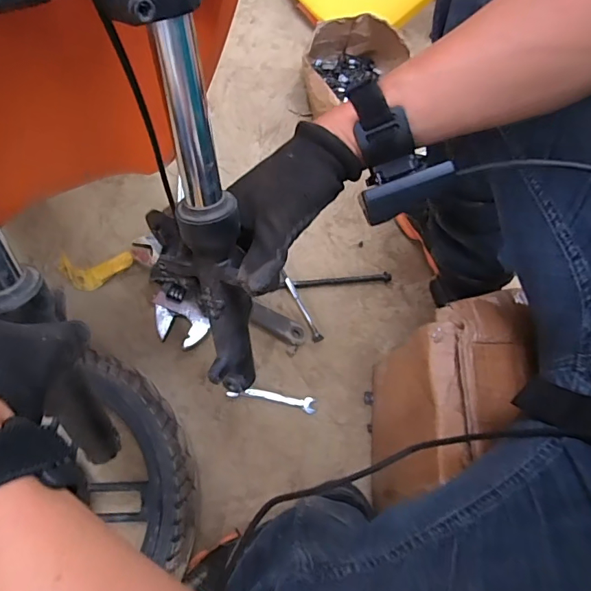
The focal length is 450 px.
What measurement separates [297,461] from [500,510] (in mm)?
385

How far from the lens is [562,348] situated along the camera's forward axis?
405 mm

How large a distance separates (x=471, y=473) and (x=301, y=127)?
0.267 metres

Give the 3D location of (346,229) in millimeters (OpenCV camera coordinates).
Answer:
(76, -109, 739)

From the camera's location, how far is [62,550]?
13.9cm

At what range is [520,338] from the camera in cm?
50.7

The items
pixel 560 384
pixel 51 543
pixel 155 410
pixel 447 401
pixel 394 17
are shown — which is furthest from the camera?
pixel 394 17

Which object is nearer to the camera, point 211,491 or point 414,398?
point 414,398

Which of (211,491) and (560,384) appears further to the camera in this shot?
(211,491)

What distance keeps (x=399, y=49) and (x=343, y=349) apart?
1.675 ft

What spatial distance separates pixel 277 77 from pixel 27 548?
2.739 feet

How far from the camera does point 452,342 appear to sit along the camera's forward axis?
49.6cm

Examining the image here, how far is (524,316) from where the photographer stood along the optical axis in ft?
1.702

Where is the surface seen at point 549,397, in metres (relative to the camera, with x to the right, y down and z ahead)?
(0.188, 0.075, 0.376)

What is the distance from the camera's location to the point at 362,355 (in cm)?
69.7

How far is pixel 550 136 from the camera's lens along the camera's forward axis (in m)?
0.377

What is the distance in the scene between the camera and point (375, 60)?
32.97 inches

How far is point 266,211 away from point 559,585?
0.256 metres

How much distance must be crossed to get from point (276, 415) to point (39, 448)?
50.9 centimetres

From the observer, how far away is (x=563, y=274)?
0.411 m

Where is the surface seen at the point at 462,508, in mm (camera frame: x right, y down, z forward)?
(95, 124, 289)

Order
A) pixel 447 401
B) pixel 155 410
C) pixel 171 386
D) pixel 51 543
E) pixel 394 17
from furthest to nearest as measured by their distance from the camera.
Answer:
pixel 394 17 > pixel 171 386 > pixel 155 410 > pixel 447 401 > pixel 51 543
